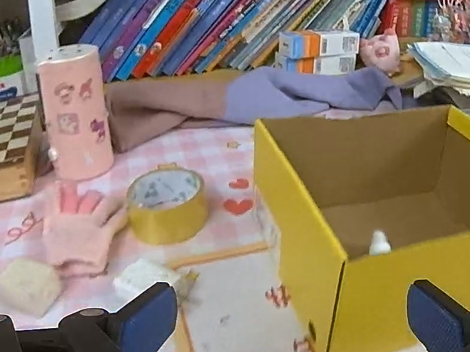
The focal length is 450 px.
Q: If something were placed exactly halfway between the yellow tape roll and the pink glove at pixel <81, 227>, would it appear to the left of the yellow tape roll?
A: yes
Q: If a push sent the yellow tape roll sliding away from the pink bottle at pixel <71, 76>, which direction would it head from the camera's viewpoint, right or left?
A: right
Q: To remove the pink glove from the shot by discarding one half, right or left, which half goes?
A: left
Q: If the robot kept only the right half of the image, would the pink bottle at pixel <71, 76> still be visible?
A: no
